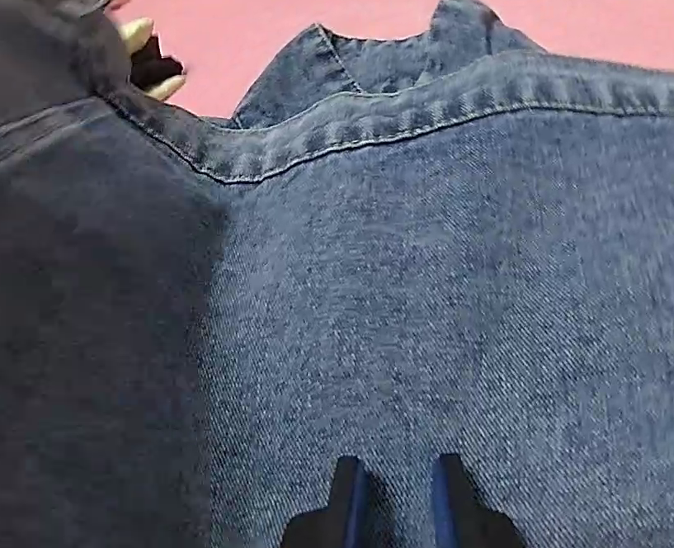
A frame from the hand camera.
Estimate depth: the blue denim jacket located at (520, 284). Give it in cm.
12.6 centimetres

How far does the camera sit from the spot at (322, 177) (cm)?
18.2 centimetres

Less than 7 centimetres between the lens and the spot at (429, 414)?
no

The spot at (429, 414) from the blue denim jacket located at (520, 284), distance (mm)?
43 millimetres

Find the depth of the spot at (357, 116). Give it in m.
0.199 metres

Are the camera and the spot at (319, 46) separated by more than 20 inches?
no

